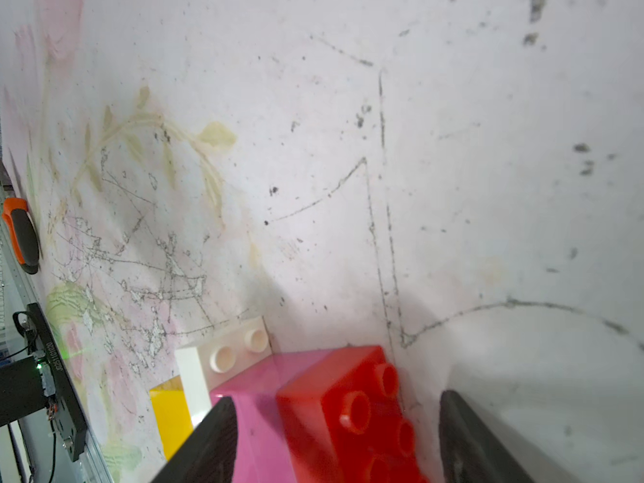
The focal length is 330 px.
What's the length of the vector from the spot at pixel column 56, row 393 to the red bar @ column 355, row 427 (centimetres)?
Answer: 48.2 cm or so.
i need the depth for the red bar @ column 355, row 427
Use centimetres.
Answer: The depth is 8.5 cm.
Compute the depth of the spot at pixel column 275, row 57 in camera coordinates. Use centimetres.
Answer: Somewhere near 11.9 cm.
